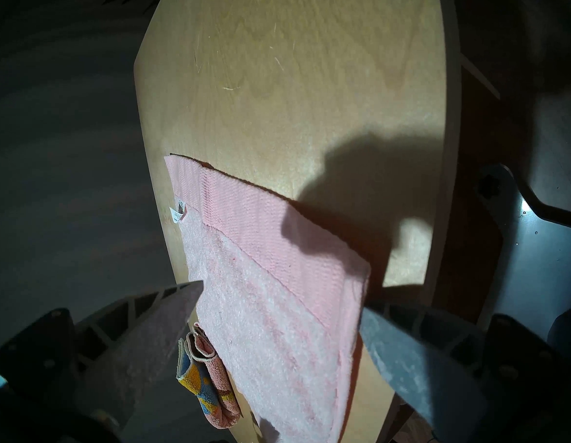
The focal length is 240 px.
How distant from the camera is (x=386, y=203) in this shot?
0.09 m

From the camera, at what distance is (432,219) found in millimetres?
77

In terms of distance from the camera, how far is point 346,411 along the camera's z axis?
0.468 ft

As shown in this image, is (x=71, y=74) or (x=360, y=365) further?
(x=71, y=74)

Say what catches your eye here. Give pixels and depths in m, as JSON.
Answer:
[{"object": "pink towel", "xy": [259, 249], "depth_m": 0.172}]

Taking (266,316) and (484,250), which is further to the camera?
(484,250)

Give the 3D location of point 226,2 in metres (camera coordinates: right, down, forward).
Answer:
(-0.039, -0.146, 0.133)

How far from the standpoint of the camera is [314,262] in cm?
12.7

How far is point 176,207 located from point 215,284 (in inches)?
5.50

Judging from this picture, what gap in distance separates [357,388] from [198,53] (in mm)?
273

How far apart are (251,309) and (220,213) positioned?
0.293 feet

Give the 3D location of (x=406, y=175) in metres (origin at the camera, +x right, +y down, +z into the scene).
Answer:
(0.042, -0.016, 0.080)

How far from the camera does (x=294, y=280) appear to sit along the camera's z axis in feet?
0.48

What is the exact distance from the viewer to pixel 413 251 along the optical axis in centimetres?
8.5

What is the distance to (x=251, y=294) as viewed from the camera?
194 millimetres

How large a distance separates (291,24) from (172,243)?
0.49 m

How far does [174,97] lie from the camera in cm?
25.2
